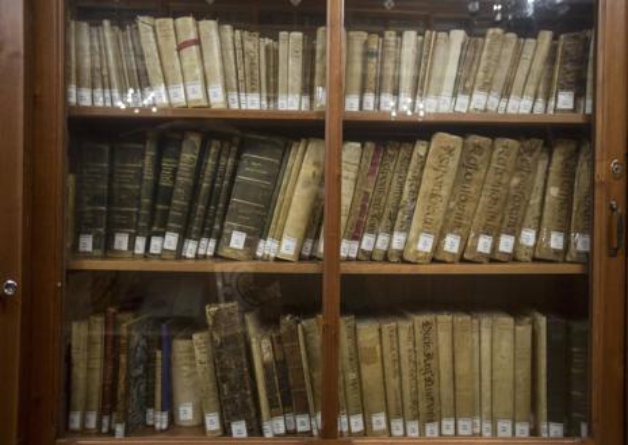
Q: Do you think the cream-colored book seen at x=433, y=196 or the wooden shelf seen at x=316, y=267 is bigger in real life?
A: the wooden shelf
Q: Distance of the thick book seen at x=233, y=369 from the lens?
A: 1.94 m
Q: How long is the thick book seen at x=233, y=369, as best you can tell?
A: 0.31 m
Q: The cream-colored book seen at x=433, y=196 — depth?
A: 1.97 m
